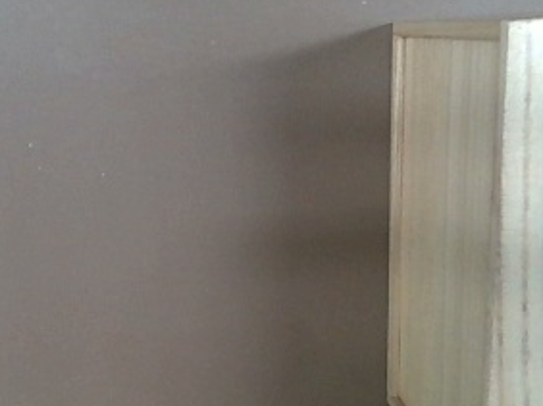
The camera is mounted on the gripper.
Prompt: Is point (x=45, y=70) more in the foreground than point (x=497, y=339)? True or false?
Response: false

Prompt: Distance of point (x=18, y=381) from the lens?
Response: Looks like 65.9 centimetres.

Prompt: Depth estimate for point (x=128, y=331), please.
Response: Roughly 66.4 centimetres.

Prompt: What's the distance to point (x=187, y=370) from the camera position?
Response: 68.1 centimetres.

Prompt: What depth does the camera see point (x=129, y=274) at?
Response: Its depth is about 65.3 centimetres.

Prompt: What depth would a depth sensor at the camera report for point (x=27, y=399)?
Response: About 66.4 centimetres.

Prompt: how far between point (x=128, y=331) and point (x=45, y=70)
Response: Close to 24.2 centimetres.

